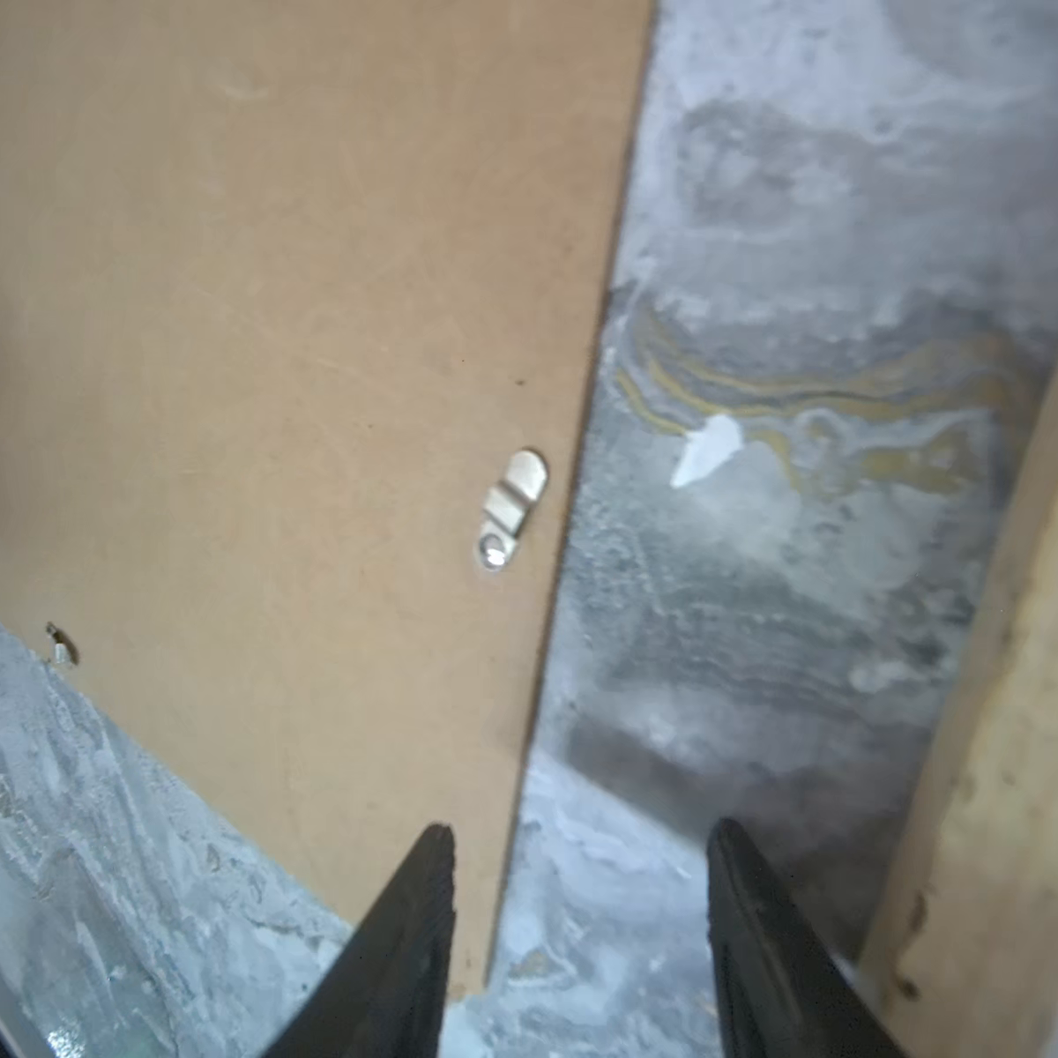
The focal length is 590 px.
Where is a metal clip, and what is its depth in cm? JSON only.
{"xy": [511, 497], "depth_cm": 10.7}
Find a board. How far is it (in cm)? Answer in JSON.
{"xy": [259, 226], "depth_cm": 13.0}
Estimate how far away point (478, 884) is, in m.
0.125
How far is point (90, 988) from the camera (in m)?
0.242
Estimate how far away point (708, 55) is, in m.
0.082
